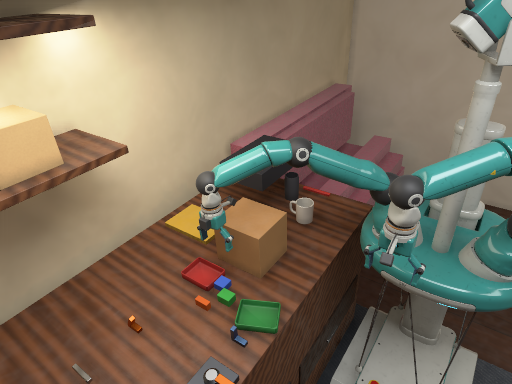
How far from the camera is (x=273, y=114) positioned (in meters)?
2.267

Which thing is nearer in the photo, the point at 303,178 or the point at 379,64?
the point at 303,178

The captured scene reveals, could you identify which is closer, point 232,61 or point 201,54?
point 201,54

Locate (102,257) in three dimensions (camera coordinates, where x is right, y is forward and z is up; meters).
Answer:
(-0.639, 1.476, -0.273)

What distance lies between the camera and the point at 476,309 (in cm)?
102.7

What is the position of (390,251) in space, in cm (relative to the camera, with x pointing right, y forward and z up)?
(28.0, 73.8, -12.4)

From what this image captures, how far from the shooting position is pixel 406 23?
8.669ft

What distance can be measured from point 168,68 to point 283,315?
1082 millimetres

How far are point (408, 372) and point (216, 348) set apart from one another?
0.936 m

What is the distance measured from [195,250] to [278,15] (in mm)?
1434

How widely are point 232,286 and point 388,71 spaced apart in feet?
7.849

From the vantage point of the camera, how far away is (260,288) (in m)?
1.214

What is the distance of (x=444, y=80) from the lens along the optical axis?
266.7 centimetres

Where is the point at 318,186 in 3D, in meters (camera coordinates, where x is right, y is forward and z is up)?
(0.432, 2.452, 0.038)

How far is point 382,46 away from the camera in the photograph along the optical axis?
2.811 metres

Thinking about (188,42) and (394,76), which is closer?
(188,42)

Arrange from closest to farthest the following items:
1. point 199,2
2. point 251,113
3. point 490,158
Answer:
point 490,158, point 199,2, point 251,113

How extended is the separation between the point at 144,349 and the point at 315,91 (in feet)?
7.130

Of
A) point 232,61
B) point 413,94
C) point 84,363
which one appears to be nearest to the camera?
point 84,363

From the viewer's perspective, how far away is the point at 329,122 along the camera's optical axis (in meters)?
2.483

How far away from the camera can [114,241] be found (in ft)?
4.937

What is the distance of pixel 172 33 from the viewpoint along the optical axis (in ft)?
4.787

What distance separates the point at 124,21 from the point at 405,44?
2221mm
